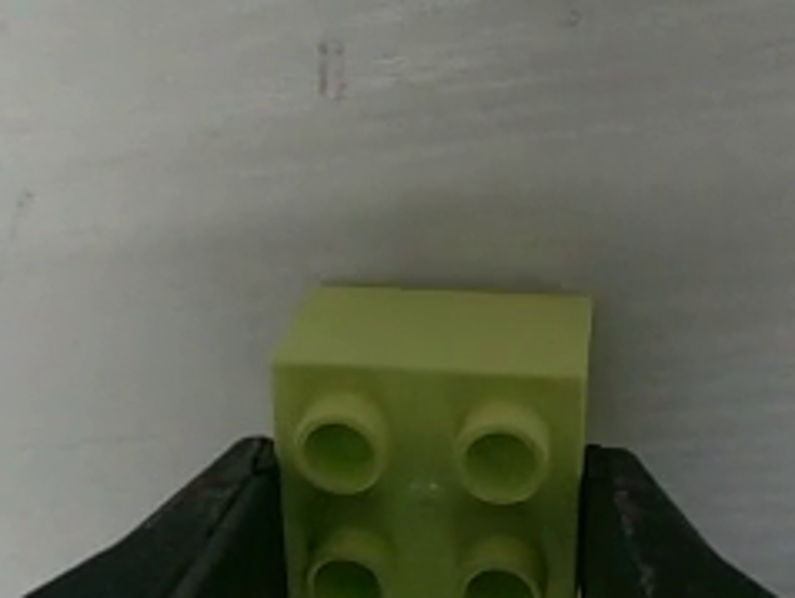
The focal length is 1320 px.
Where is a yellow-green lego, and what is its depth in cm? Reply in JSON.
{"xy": [429, 412], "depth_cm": 13.2}
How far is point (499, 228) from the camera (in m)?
0.14
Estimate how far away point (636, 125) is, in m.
0.14
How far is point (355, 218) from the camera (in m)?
0.15
